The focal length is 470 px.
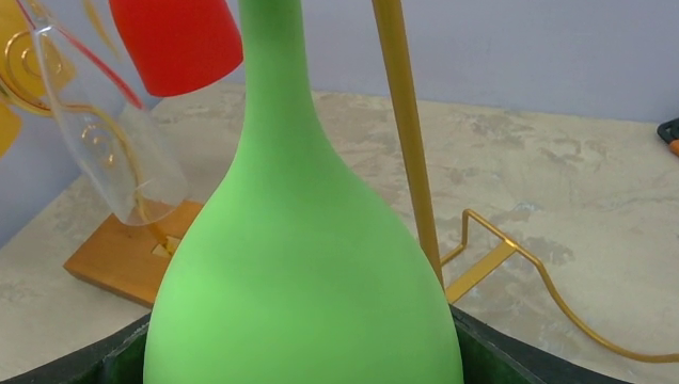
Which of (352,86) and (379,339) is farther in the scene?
(352,86)

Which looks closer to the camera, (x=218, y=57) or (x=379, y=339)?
(x=379, y=339)

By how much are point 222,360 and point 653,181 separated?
0.450 meters

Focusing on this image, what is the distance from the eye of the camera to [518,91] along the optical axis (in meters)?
0.509

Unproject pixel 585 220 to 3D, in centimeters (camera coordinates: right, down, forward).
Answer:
(20.7, 2.4, 40.0)

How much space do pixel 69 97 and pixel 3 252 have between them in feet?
1.296

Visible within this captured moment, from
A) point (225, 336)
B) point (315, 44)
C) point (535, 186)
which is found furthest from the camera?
point (315, 44)

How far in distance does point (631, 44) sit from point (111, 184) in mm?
452

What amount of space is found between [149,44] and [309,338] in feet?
0.919

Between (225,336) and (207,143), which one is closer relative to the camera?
(225,336)

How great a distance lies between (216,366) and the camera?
2.89 inches

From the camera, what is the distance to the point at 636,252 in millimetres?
370

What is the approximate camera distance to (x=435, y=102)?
1.843 feet

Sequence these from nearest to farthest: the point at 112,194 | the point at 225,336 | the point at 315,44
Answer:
1. the point at 225,336
2. the point at 112,194
3. the point at 315,44

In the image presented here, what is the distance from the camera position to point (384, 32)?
176mm

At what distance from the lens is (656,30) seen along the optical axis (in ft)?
1.367

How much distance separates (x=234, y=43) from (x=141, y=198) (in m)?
0.130

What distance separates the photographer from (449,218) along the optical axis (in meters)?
0.432

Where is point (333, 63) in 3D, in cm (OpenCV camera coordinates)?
(-0.9, -16.3, 59.8)

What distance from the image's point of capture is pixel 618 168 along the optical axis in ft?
1.421

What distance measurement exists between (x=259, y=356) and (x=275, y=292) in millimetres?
11

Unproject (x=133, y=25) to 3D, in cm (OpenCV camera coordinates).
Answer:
(-13.1, -10.6, 29.1)

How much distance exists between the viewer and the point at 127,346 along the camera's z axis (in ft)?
0.299
